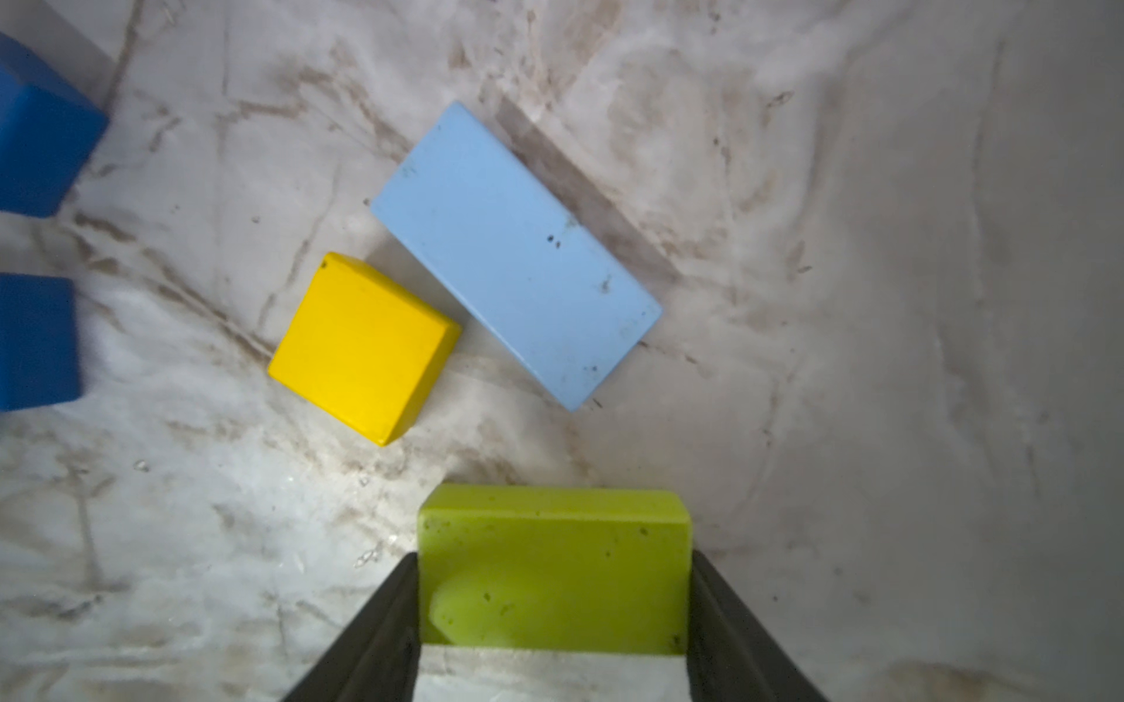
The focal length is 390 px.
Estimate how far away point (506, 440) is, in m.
0.10
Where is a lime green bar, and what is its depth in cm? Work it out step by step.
Pixel: (556, 568)
Edge pixels: (419, 564), (689, 573)
Size in the image = √((689 − 419)² + (573 − 564)²) = 270 px
Real size ≈ 5.8 cm
Depth = focal length × real size / size in the image = 390 × 5.8 / 270 = 8.4 cm
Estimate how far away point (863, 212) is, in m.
0.09
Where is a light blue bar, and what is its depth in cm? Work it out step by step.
Pixel: (486, 227)
Edge pixels: (411, 152), (619, 361)
Size in the image = √((619 − 411)² + (361 − 152)²) = 295 px
Real size ≈ 6.1 cm
Depth = focal length × real size / size in the image = 390 × 6.1 / 295 = 8.1 cm
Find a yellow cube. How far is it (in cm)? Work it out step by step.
Pixel: (365, 349)
Edge pixels: (324, 409), (402, 287)
Size in the image = √((402 − 324)² + (409 − 287)²) = 145 px
Real size ≈ 3.0 cm
Depth = focal length × real size / size in the image = 390 × 3.0 / 145 = 8.1 cm
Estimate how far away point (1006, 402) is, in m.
0.10
